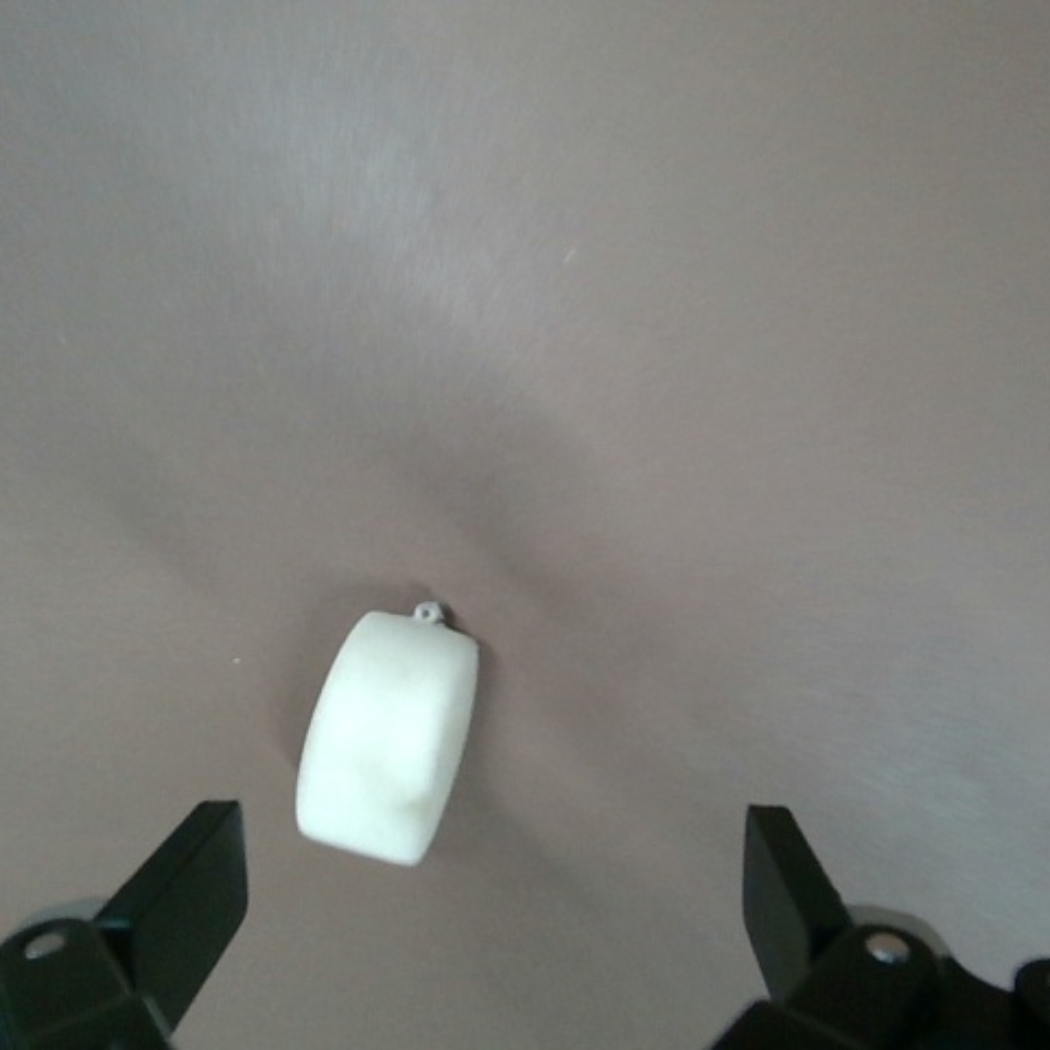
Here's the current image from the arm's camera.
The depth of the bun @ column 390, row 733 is 20.2 centimeters.
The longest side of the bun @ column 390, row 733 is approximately 6.8 centimeters.
